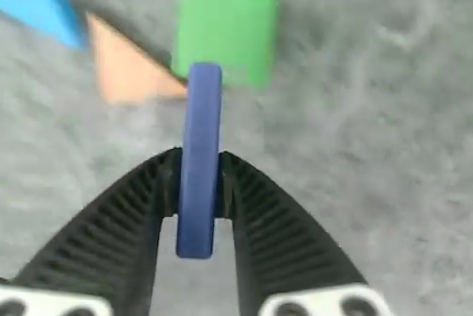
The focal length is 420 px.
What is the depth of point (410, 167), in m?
0.188
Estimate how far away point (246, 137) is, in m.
0.182
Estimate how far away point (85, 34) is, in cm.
16.4
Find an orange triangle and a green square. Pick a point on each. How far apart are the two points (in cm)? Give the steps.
Orange triangle: pixel (131, 77), depth: about 16.5 cm
Green square: pixel (228, 20), depth: about 15.4 cm
Gap across the image: about 4.3 cm
Depth gap = 16.5 - 15.4 = 1.1 cm
Straight-line distance = sqrt(gap across the image^2 + depth gap^2) = sqrt(4.3^2 + 1.1^2) = 4.4 cm
